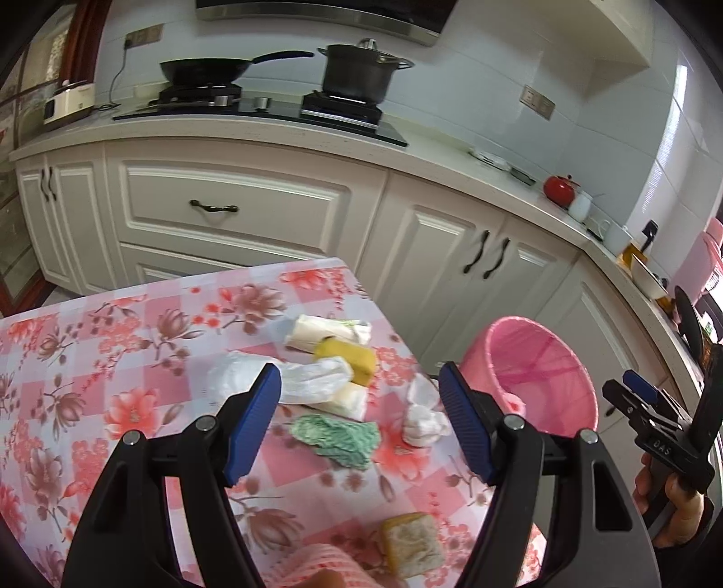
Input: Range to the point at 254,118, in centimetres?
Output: around 44.1 cm
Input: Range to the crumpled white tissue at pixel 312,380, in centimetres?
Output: around 22.2 cm
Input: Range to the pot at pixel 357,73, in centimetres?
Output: around 54.4 cm
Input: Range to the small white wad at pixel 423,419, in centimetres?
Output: around 25.8 cm
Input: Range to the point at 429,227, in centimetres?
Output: around 60.0 cm
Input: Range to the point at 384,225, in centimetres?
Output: around 60.0 cm
